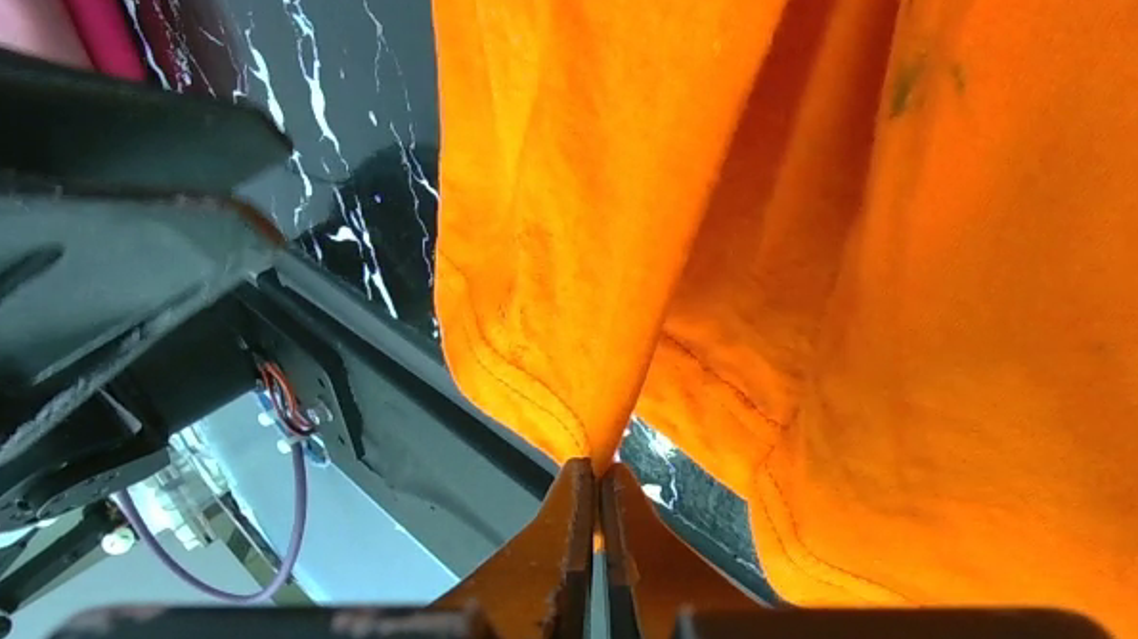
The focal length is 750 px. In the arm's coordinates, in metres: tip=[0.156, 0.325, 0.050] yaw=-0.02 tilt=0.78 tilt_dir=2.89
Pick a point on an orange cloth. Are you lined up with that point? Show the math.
Orange cloth: pixel (834, 190)
Spot straight below the gripper: (691, 403)
Offset right in the picture ≈ 0.019 m
Offset up in the picture ≈ 0.054 m
Picture right, in the arm's axes = (cos(yaw), sin(yaw)) = (cos(-0.02), sin(-0.02)) = (1.000, -0.020)
Picture up, in the arm's axes = (-sin(yaw), cos(yaw)) = (0.020, 1.000)
Move = offset right × picture right + offset up × picture up = 0.019 × (1.000, -0.020) + 0.054 × (0.020, 1.000) = (0.020, 0.054) m
Goal = tip + move = (0.156, 0.325) + (0.020, 0.054) = (0.176, 0.379) m
Length of the move = √(0.020² + 0.054²) = 0.058 m
Lined up (within 0.02 m)? 0.058 ≥ 0.02, so no
